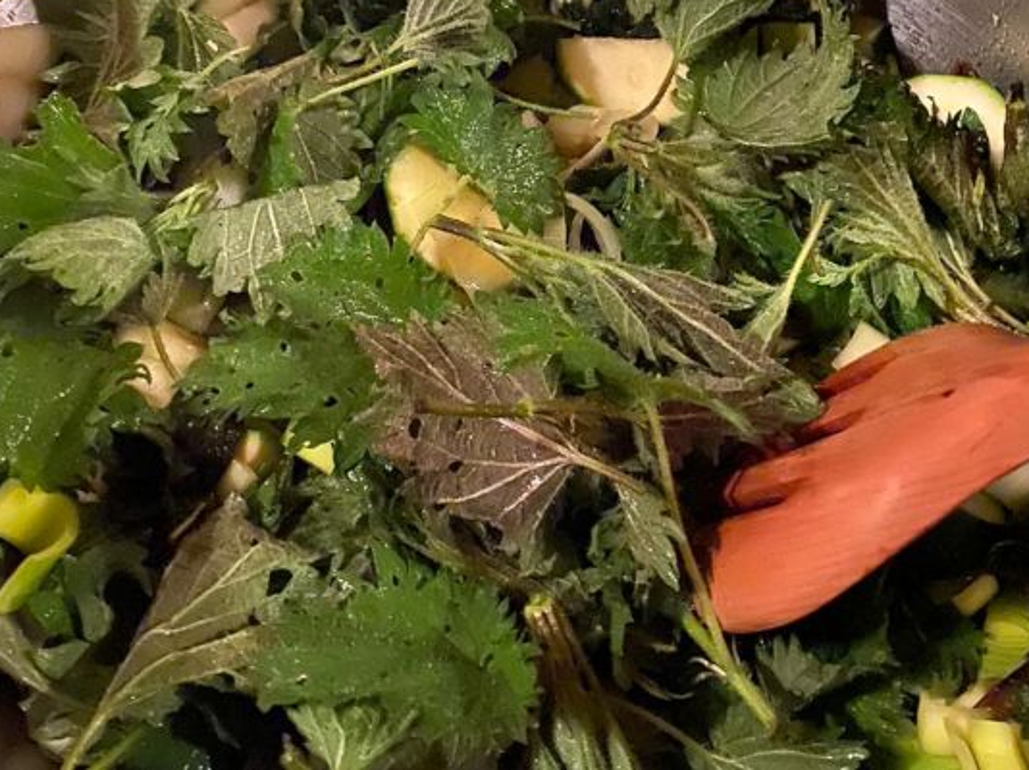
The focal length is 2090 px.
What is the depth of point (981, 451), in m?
0.415
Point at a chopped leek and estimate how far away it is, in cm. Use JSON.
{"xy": [29, 536], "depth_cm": 46.9}
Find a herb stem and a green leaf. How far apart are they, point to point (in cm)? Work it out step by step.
Herb stem: at (702, 593), depth ≈ 44.9 cm
Green leaf: at (409, 661), depth ≈ 42.5 cm
Offset across the image ≈ 6.3 cm
Depth offset = 44.9 - 42.5 = 2.4 cm
Total distance = √(offset across the image² + depth offset²) = √(6.3² + 2.4²) = 6.7 cm
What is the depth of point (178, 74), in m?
0.491
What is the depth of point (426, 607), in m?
0.433
